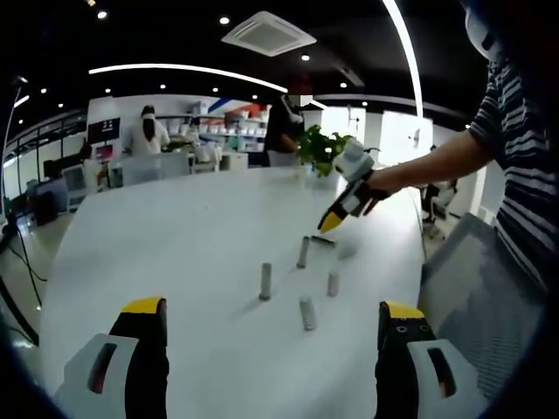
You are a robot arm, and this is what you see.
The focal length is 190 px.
range to the spot at pixel 355,95: 12ft
closer: the spot at pixel 234,158 or the spot at pixel 120,255: The spot at pixel 120,255
camera proximity the spot at pixel 290,333 vs the spot at pixel 390,156: The spot at pixel 290,333
closer: the spot at pixel 229,114 or the spot at pixel 255,182: The spot at pixel 255,182
the spot at pixel 255,182 to the spot at pixel 355,95 dist: 16ft
